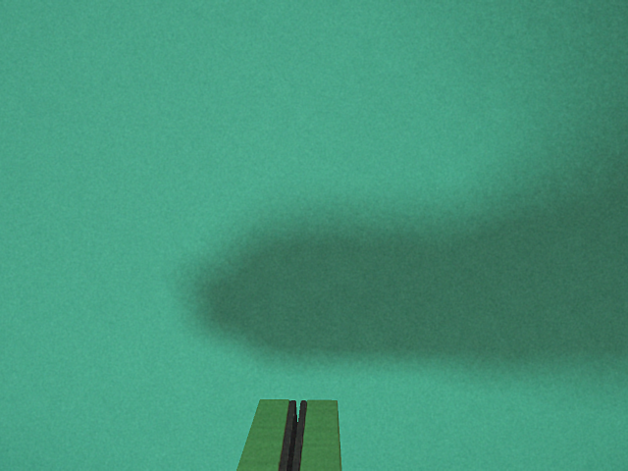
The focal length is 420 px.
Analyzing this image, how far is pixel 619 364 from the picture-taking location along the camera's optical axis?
0.121m

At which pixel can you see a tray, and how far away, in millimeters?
[351, 232], 105 millimeters

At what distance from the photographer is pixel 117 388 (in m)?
0.140

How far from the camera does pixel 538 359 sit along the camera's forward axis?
4.83 inches

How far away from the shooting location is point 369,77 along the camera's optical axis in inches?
3.41

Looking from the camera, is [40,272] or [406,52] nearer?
[406,52]

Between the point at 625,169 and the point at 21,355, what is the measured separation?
0.173 meters

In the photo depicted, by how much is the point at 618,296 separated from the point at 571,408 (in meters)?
0.047

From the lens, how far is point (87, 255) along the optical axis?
0.115m

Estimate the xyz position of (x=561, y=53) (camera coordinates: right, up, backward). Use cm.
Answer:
(5.0, 3.7, -8.1)

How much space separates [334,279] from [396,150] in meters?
0.039

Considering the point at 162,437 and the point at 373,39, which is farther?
the point at 162,437

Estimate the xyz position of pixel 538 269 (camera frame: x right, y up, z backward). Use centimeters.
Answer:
(5.9, -0.9, -10.7)

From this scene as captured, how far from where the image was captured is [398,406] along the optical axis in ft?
0.449

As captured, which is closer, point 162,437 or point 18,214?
point 18,214

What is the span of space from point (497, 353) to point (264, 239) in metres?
0.077

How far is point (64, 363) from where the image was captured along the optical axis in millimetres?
136

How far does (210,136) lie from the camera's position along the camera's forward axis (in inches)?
3.78
